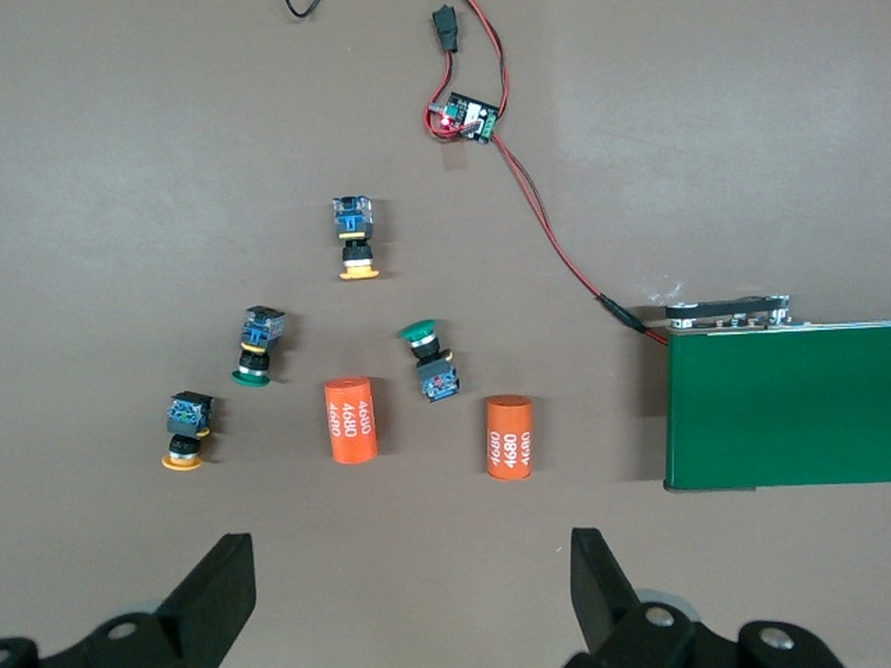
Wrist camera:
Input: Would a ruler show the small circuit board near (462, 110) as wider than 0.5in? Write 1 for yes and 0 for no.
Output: 1
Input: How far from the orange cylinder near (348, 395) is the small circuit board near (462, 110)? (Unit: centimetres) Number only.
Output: 29.7
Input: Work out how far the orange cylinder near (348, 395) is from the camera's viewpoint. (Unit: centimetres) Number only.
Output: 53.5
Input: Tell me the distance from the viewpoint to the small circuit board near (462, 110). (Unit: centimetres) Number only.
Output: 51.1
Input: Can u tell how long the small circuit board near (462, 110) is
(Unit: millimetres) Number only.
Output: 50
